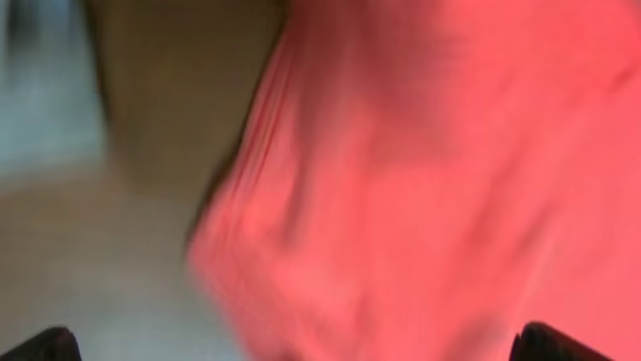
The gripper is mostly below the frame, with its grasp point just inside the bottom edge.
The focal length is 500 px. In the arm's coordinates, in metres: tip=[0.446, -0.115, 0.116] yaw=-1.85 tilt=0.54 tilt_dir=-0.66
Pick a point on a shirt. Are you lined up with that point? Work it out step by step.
Shirt: at (464, 174)
Where the gripper would land: (233, 265)
Error right in the image ≈ 0.105 m
Error up in the image ≈ 0.040 m
Image right, in the arm's axes = (cos(yaw), sin(yaw)) = (cos(-1.85), sin(-1.85)) = (-0.276, -0.961)
Image up, in the arm's axes = (-sin(yaw), cos(yaw)) = (0.961, -0.276)
Move = error right × image right + error up × image up = 0.105 × (-0.276, -0.961) + 0.040 × (0.961, -0.276) = (0.009, -0.112) m
New position = tip + move = (0.446, -0.115) + (0.009, -0.112) = (0.455, -0.227) m
Length of the move = √(0.009² + (-0.112)²) = 0.112 m
Lined up (within 0.02 m)? 0.112 ≥ 0.02, so no
